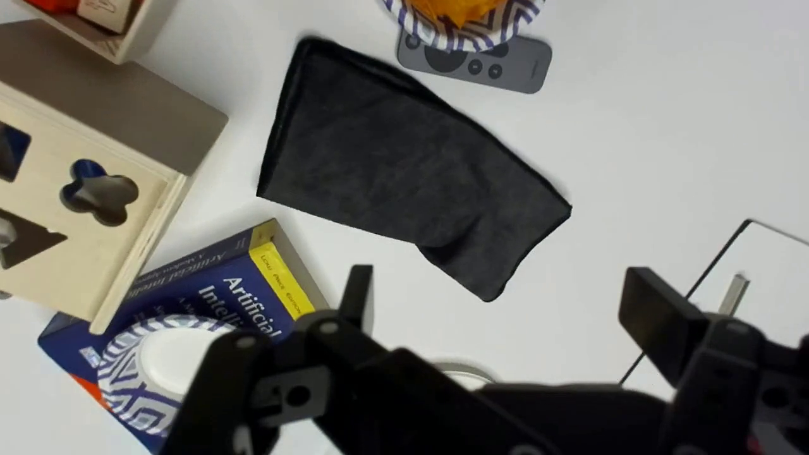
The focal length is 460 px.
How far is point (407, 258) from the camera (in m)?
0.501
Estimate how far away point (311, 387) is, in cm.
11.5
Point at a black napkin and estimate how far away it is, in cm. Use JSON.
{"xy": [383, 163], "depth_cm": 43.6}
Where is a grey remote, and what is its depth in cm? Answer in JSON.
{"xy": [509, 67], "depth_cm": 41.8}
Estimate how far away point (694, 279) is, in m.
0.582
